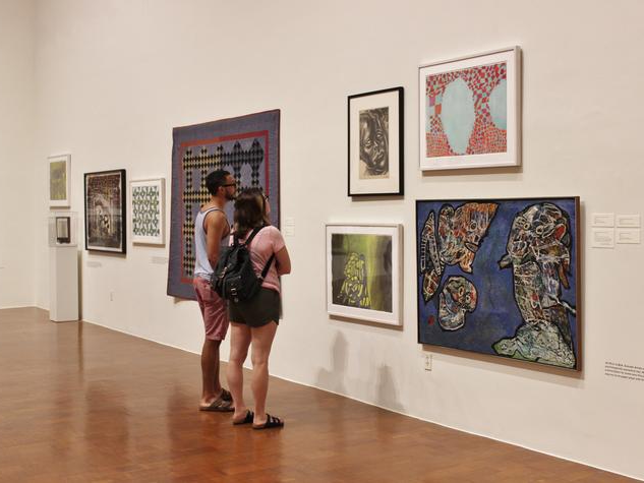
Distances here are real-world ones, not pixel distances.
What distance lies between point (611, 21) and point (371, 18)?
7.94 feet

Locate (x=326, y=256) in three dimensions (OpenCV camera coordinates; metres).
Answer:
(0.04, 0.14, 7.66)

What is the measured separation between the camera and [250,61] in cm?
883

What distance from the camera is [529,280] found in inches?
224

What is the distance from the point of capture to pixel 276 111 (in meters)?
8.37

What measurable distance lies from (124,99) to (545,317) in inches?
304

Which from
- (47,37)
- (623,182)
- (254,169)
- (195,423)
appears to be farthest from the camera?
(47,37)

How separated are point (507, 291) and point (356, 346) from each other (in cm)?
190

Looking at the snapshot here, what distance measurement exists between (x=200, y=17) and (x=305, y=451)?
586 centimetres

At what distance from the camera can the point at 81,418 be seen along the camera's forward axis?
673cm

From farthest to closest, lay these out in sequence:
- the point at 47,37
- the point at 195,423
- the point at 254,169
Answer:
the point at 47,37 > the point at 254,169 > the point at 195,423

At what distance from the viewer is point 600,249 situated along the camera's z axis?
209 inches

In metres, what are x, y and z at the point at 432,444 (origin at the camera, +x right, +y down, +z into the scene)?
(0.78, 1.43, 5.88)

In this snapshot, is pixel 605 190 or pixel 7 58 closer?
pixel 605 190

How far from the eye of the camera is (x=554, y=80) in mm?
5571

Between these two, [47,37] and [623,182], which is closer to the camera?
[623,182]

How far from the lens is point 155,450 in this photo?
576cm

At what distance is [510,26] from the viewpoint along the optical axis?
19.3 feet

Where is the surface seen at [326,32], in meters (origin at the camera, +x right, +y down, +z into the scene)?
(0.04, -1.92, 7.70)

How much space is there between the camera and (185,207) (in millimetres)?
10002

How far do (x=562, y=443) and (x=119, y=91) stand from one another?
27.4 ft

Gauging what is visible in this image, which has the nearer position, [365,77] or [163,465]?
[163,465]

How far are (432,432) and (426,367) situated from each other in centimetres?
58
